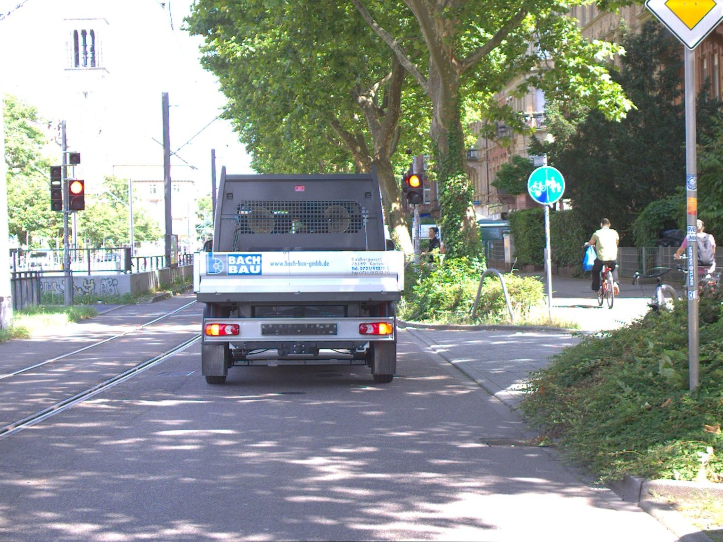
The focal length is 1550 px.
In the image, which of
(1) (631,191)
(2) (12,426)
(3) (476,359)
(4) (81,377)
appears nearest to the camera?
(2) (12,426)

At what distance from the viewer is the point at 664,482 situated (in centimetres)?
878

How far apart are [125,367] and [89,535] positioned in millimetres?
10807

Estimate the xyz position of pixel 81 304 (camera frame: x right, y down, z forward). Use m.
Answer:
(-6.17, 0.74, 34.08)

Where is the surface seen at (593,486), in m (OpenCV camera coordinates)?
(1.41, 1.31, 9.46)

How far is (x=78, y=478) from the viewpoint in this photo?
10.0 metres

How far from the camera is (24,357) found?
20633mm

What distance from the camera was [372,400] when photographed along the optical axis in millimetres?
14834

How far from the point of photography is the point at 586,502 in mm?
8829

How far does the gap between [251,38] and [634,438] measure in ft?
124

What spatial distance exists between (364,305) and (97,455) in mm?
5100

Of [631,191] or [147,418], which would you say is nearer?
[147,418]

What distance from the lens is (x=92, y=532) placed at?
8076 mm

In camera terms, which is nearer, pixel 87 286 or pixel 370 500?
pixel 370 500

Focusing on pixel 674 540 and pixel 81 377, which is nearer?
pixel 674 540

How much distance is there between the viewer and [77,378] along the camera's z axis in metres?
17.4

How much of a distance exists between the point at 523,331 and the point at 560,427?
12.4 metres

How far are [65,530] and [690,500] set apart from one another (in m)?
3.39

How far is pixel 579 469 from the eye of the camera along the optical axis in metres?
10.0

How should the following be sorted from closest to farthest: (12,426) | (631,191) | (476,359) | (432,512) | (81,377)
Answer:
(432,512), (12,426), (81,377), (476,359), (631,191)

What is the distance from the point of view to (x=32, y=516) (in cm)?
848

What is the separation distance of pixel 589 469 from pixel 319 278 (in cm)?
550

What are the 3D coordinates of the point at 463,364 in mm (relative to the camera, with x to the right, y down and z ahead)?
(1261, 1148, 19101)
